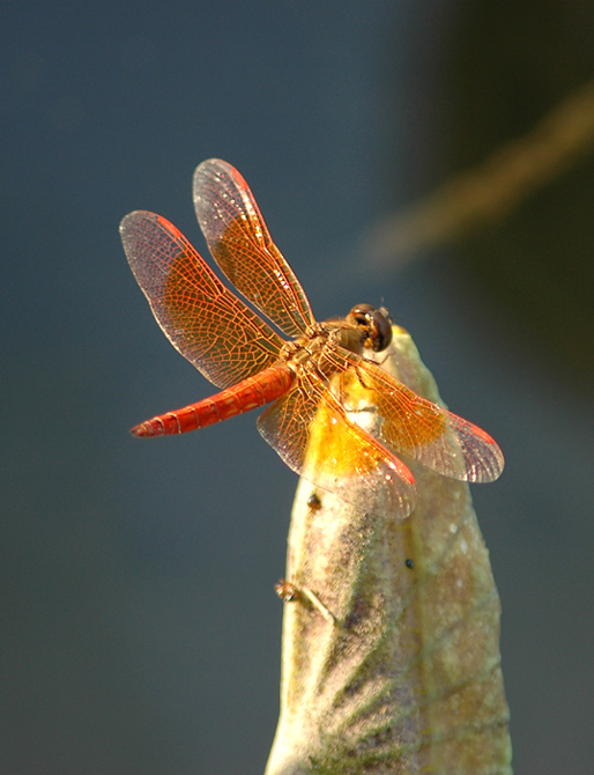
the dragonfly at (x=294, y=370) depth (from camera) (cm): 10.7
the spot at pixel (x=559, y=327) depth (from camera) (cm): 13.0
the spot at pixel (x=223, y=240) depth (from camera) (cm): 11.0
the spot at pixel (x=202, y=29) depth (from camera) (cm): 12.6
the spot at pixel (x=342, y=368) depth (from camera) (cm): 10.7
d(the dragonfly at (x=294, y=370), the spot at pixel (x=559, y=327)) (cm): 3.8
